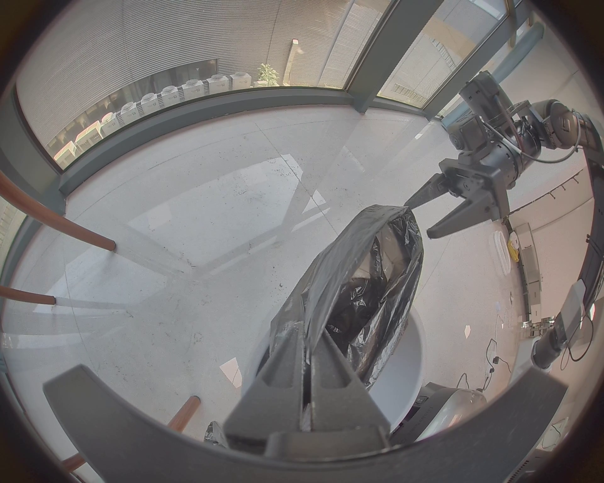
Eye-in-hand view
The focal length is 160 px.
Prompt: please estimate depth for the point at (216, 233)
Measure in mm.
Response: 371 mm

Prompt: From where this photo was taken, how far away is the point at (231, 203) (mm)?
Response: 404 mm

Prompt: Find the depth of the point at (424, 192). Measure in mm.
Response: 189 mm

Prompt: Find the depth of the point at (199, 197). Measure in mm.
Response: 382 mm

